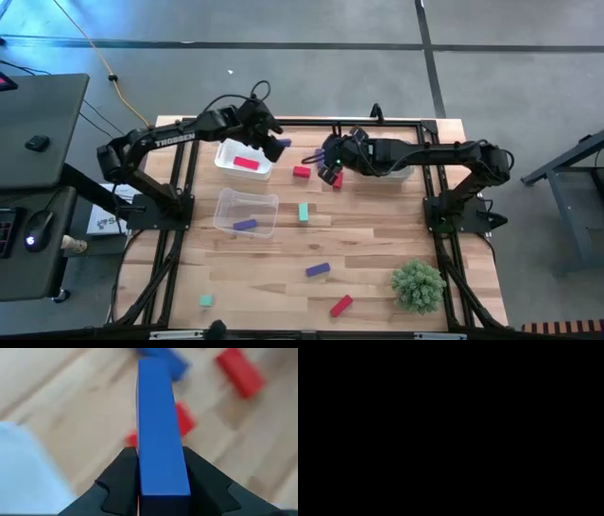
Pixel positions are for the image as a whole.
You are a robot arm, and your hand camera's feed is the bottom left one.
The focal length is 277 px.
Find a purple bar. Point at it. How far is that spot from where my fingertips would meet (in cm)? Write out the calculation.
Where the fingertips would meet: at (158, 462), depth ≈ 11.0 cm
Purple bar: at (158, 420), depth ≈ 9.9 cm
Forward = object depth − fingertip depth = 9.9 − 11.0 = -1.1 cm
Right of the fingertips ≈ -0.1 cm
Down from the fingertips ≈ -1.7 cm
Straight-line distance = √(forward² + right² + down²) = √((-1.1)² + (-0.1)² + (-1.7)²) = 2.0 cm
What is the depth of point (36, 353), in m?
0.266
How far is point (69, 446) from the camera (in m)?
0.258
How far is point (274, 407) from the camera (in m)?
0.344
